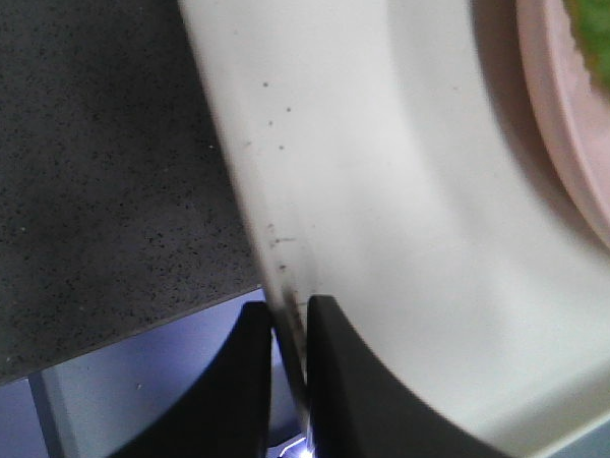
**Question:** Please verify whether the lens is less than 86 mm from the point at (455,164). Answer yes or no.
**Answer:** No.

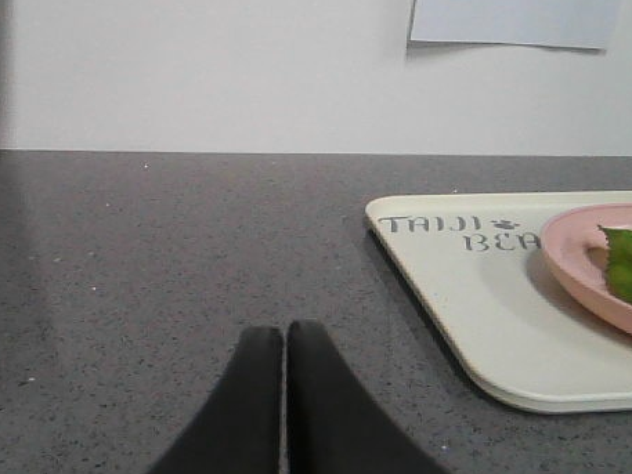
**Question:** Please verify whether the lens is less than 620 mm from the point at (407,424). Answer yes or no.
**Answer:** Yes.

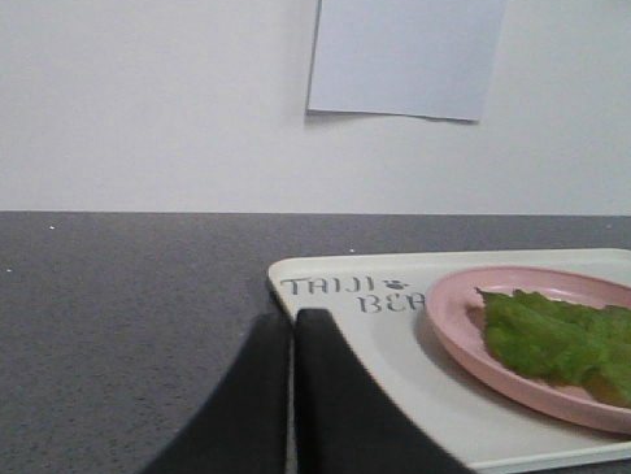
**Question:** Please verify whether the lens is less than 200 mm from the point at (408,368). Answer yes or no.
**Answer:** No.

